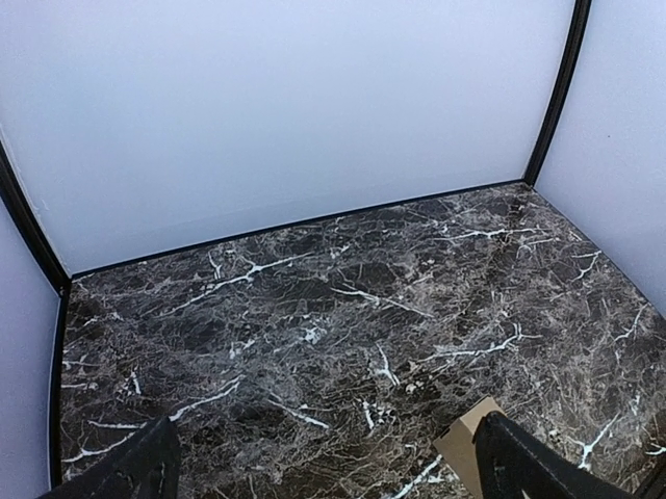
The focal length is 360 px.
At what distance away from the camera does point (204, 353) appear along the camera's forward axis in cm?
47.7

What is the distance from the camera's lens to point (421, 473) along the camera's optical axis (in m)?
0.36

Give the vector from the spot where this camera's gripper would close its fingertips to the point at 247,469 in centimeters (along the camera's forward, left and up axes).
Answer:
(27.0, 9.3, -20.5)

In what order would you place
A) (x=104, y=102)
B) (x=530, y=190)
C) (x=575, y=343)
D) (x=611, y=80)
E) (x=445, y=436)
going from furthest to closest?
1. (x=530, y=190)
2. (x=611, y=80)
3. (x=575, y=343)
4. (x=104, y=102)
5. (x=445, y=436)

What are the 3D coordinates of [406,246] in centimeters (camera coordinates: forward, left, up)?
(65.7, -15.4, 0.7)

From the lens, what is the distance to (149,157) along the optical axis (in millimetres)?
521

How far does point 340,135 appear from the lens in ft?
2.06

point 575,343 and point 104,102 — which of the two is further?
point 575,343

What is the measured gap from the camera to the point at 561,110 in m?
0.75

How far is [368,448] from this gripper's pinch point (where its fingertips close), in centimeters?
35.3

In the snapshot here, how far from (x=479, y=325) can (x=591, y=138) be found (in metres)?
0.61

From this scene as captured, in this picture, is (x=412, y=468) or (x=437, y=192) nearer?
(x=412, y=468)

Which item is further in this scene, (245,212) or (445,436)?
(245,212)

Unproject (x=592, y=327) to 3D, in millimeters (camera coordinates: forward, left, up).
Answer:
(514, -491, -141)

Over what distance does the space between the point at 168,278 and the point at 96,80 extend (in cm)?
34.7

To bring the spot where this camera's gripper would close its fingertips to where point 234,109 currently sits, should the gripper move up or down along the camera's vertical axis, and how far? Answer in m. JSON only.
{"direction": "up", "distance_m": 0.278}

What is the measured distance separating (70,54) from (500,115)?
0.86 meters

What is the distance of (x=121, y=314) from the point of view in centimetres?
51.6

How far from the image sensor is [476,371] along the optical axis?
18.32 inches

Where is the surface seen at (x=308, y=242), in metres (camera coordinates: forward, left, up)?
(0.657, 0.028, 0.015)

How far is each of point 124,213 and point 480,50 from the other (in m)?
0.75

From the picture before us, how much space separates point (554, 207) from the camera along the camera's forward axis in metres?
0.79

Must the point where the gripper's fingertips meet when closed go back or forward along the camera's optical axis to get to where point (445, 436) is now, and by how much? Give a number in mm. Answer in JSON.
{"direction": "forward", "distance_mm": 265}

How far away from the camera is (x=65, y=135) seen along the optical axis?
436mm

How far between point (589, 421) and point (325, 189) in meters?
0.62

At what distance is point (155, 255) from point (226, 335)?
0.844 feet

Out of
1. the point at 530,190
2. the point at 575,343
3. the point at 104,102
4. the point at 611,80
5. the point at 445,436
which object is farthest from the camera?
the point at 530,190
